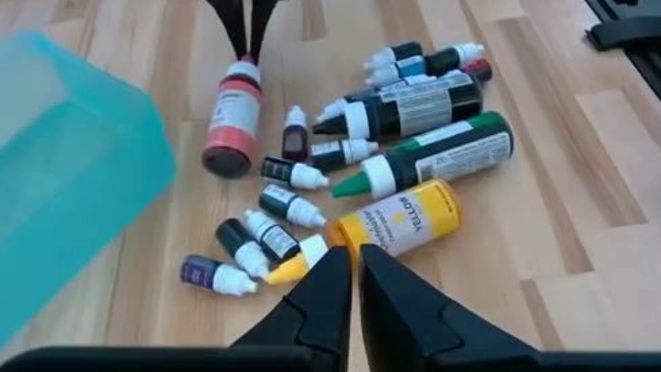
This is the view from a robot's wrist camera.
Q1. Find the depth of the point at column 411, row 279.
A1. About 8.4cm

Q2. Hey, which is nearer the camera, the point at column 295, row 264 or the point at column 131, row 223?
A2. The point at column 295, row 264

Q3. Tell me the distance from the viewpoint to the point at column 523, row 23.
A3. About 38.7cm

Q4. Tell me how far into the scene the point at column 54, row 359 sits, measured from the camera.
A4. About 3.4cm

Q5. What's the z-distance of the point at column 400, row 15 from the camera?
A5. About 41.3cm

